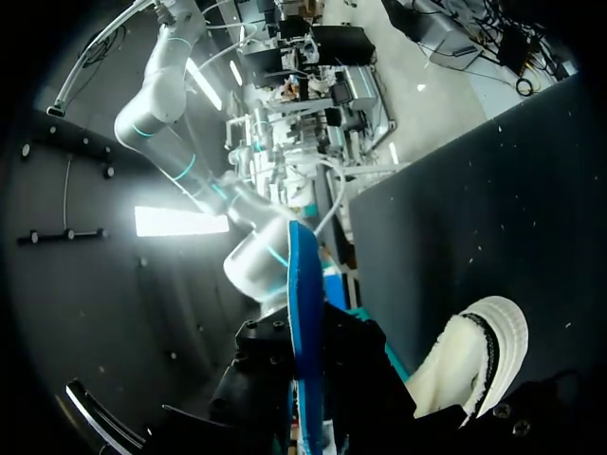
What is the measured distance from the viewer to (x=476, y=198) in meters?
0.124

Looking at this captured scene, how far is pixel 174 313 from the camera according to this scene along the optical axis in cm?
246.7

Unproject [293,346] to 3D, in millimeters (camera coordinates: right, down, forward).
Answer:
(-7, 48, 75)

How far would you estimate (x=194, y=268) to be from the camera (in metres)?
3.244

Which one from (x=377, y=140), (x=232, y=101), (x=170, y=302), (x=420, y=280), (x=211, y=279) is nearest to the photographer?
(x=420, y=280)

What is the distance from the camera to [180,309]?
261.7cm

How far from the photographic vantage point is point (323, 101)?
1.694 meters

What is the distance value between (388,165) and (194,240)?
3475 millimetres

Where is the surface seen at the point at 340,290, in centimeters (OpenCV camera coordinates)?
(23.3, 42.0, 141.5)

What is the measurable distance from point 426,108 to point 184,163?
134.7 centimetres

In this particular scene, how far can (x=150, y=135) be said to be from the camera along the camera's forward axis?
0.298m

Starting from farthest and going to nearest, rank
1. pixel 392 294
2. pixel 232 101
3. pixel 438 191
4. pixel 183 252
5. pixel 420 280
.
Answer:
1. pixel 232 101
2. pixel 183 252
3. pixel 392 294
4. pixel 420 280
5. pixel 438 191

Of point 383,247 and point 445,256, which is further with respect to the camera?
point 383,247

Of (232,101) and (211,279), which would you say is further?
(232,101)

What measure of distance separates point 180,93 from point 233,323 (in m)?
4.837

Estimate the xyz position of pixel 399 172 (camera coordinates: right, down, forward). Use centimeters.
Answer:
(13.4, -8.9, 26.6)

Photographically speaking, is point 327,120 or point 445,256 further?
point 327,120

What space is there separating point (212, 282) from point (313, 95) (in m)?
3.770

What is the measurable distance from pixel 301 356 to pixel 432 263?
0.211m

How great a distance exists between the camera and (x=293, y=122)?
3448 millimetres

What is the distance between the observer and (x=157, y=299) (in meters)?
2.185

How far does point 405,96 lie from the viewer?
3.643 ft

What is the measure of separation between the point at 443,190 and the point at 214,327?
4.312 meters
